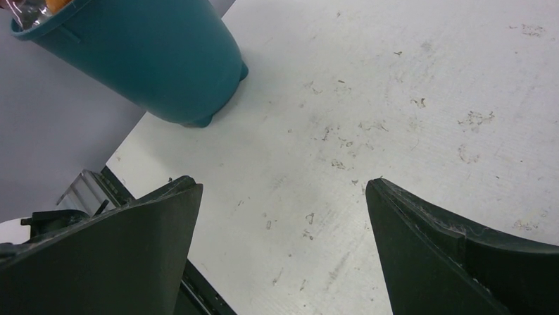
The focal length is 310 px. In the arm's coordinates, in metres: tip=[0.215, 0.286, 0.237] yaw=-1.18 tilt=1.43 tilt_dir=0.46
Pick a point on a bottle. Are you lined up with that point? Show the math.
Bottle: pixel (20, 1)
Where the gripper would land if lowered vertically: (379, 263)
Error right in the image ≈ -0.332 m
Error up in the image ≈ 0.283 m
Image right, in the arm's axes = (cos(yaw), sin(yaw)) = (cos(-1.18), sin(-1.18)) = (0.381, -0.925)
Image up, in the arm's axes = (-sin(yaw), cos(yaw)) = (0.925, 0.381)
Move = error right × image right + error up × image up = -0.332 × (0.381, -0.925) + 0.283 × (0.925, 0.381) = (0.135, 0.415) m
Target = tip + move = (0.215, 0.286) + (0.135, 0.415) = (0.350, 0.701) m
Distance to move = √(0.135² + 0.415²) = 0.436 m
Lined up (within 0.02 m)? 0.436 ≥ 0.02, so no
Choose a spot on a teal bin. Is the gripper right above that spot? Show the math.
Teal bin: pixel (140, 32)
Where the gripper would land if lowered vertically: (379, 263)
Error right in the image ≈ -0.198 m
Error up in the image ≈ 0.238 m
Image right, in the arm's axes = (cos(yaw), sin(yaw)) = (cos(-1.18), sin(-1.18)) = (0.381, -0.925)
Image up, in the arm's axes = (-sin(yaw), cos(yaw)) = (0.925, 0.381)
Move = error right × image right + error up × image up = -0.198 × (0.381, -0.925) + 0.238 × (0.925, 0.381) = (0.145, 0.274) m
Target = tip + move = (0.215, 0.286) + (0.145, 0.274) = (0.360, 0.560) m
Distance to move = √(0.145² + 0.274²) = 0.310 m
Lined up (within 0.02 m)? 0.310 ≥ 0.02, so no
